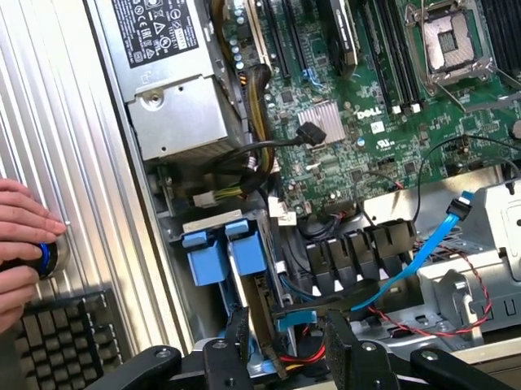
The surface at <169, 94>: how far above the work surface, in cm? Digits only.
16.7
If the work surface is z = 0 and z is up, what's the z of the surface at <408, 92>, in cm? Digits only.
2.4
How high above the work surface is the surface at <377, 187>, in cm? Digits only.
1.5
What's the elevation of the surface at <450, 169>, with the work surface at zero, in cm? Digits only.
2.2
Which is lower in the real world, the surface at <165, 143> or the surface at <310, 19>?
surface at <310, 19>
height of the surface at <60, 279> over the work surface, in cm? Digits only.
0.0
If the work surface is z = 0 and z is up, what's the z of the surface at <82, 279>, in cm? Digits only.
0.0
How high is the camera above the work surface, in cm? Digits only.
38.6
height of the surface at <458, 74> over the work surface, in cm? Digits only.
2.2
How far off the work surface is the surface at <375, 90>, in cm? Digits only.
1.5
